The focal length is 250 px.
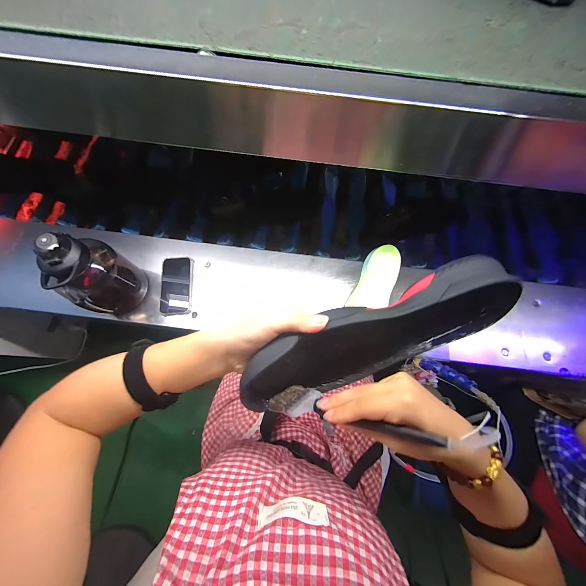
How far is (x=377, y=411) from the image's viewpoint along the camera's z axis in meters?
0.215

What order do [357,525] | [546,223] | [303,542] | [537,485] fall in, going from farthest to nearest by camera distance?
[546,223] > [537,485] > [357,525] > [303,542]

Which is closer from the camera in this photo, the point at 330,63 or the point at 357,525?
the point at 357,525

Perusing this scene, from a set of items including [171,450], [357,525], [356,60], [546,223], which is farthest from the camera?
[171,450]

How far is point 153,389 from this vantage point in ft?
0.810

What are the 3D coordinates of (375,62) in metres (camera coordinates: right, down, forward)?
(0.101, -0.282, 0.300)

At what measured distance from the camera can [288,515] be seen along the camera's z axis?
22.5 cm

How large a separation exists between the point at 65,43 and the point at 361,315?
46.5 cm

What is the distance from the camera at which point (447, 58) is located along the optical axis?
306 millimetres

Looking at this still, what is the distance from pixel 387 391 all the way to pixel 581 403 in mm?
933

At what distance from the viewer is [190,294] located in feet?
2.064

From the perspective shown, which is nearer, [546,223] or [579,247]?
[579,247]

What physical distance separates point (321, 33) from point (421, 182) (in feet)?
2.171

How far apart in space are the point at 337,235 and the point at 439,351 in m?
0.461

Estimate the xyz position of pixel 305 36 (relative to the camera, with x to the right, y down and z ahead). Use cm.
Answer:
(1.6, -32.4, 31.1)

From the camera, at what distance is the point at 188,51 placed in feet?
0.969

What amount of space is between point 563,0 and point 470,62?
214 mm

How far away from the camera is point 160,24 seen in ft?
1.032

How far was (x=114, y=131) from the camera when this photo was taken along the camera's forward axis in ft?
1.733

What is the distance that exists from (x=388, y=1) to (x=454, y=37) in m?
0.107

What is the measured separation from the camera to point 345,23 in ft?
1.053

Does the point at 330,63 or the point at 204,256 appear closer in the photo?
the point at 330,63

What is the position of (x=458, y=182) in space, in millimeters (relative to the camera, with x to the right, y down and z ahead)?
(556, -370, 829)
